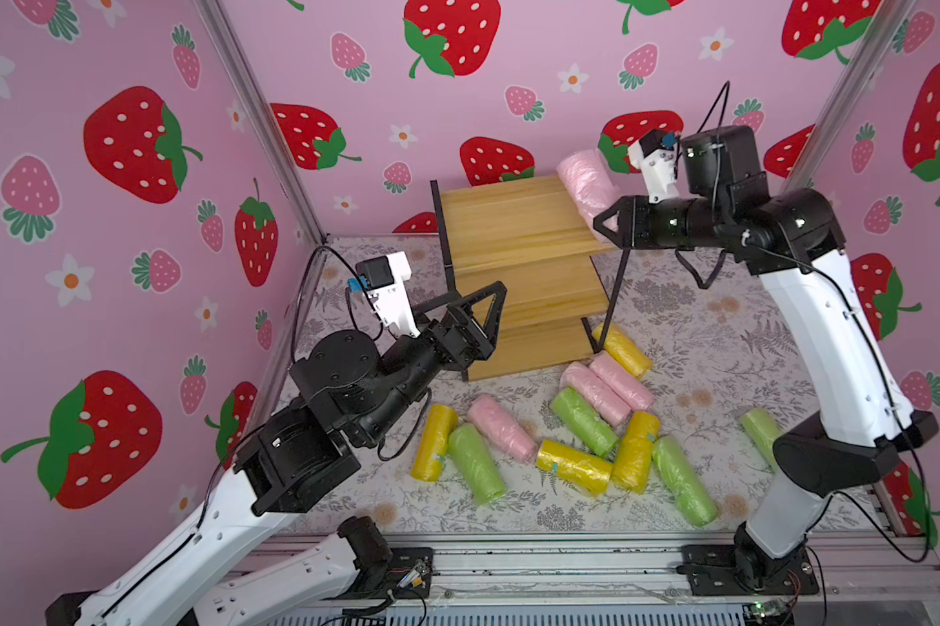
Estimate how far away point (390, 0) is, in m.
0.839
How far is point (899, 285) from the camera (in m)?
0.829
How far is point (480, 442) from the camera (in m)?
0.873
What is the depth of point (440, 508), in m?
0.817
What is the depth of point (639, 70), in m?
0.941
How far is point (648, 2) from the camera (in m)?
0.844
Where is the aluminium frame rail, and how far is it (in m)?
(484, 586), 0.746 m
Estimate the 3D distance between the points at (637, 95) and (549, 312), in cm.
49.4
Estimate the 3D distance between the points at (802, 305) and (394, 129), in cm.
88.1
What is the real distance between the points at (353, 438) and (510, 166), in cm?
79.8
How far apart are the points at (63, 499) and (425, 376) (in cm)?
48.6
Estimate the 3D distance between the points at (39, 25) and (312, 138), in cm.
51.4
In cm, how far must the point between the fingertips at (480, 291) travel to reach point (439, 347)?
10.6
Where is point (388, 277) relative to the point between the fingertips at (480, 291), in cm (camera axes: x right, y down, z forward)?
-8.8, -1.7, -8.2
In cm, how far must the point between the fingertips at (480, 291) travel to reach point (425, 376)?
12.8
